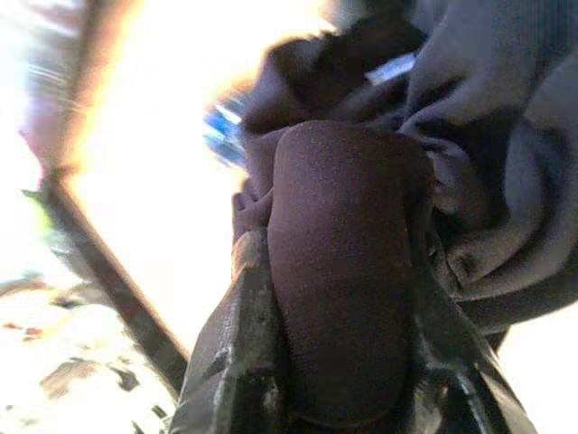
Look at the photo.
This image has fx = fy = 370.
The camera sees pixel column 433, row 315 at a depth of sixty-one millimetres.
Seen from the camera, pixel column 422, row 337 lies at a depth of sixty millimetres.
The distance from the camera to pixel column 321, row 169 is sixty-seven millimetres.
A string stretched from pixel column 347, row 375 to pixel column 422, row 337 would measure fourteen millimetres.
